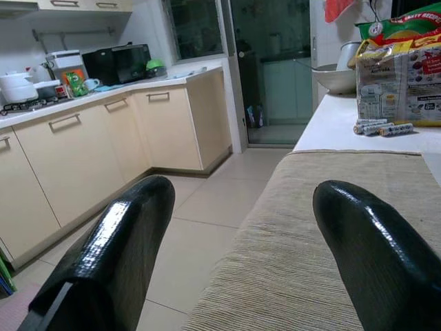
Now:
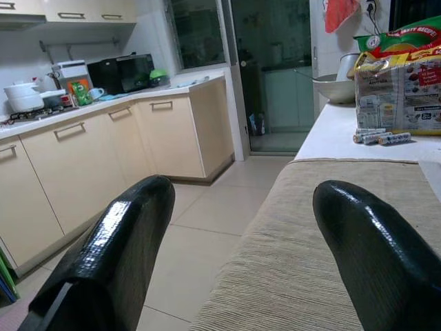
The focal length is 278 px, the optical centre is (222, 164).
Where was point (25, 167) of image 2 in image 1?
[20, 159]
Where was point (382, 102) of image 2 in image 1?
[384, 91]
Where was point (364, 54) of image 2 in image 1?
[366, 41]
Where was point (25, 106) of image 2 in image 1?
[18, 97]
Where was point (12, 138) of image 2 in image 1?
[6, 130]
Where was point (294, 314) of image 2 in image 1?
[292, 314]
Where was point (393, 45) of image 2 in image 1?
[396, 32]
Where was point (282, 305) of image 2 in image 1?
[279, 304]
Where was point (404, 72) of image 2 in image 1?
[407, 59]
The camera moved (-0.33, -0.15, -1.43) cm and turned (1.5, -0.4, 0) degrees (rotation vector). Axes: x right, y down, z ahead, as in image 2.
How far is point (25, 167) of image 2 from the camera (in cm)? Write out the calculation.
Match in image 1: (20, 159)
Lens distortion: small
Without the rotation = (20, 159) rotated by (-1.5, 0.4, 0) degrees = (23, 166)
Parallax in x = 23 - 25 = -2 px, too small to triangulate
Depth ≈ 118.8 cm
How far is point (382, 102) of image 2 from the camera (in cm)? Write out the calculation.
Match in image 1: (384, 91)
Lens distortion: small
Without the rotation = (384, 91) rotated by (-1.5, 0.4, 0) degrees = (386, 98)
Parallax in x = 386 - 382 = 4 px, too small to triangulate
Depth ≈ 45.6 cm
